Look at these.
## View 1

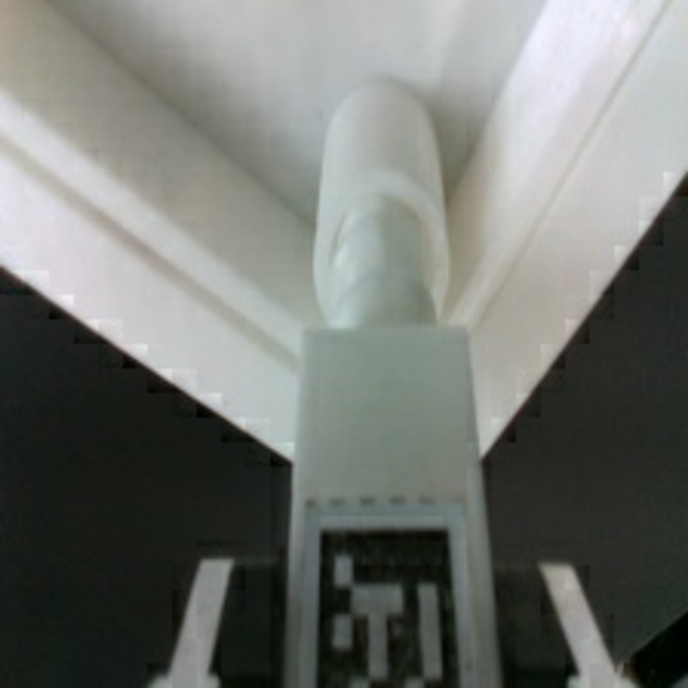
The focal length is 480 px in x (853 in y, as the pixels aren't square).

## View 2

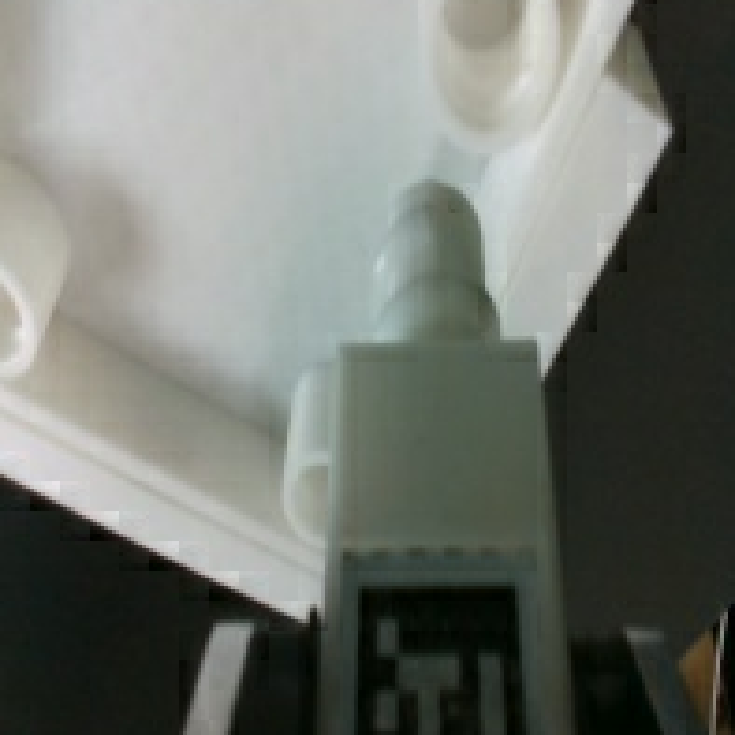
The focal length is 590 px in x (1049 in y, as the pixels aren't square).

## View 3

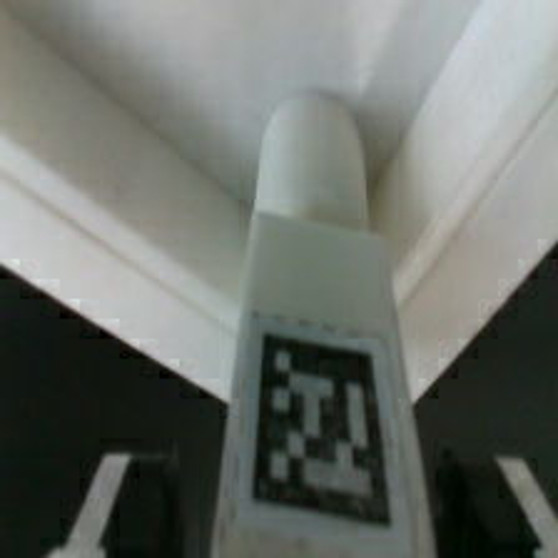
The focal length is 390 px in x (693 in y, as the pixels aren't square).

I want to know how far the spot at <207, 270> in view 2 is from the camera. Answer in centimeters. Approx. 20.9 cm.
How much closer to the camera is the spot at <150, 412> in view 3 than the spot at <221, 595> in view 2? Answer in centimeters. 10.2 cm.
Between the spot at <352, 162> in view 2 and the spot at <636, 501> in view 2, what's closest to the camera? The spot at <352, 162> in view 2.
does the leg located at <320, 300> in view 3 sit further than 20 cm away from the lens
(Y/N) N.
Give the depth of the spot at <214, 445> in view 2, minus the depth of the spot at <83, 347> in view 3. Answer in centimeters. 5.5 cm.
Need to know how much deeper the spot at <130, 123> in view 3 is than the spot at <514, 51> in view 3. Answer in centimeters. Approx. 3.4 cm.
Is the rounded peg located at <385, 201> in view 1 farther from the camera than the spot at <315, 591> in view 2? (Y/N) N.
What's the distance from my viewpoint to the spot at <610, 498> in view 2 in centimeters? Approx. 24.5 cm.
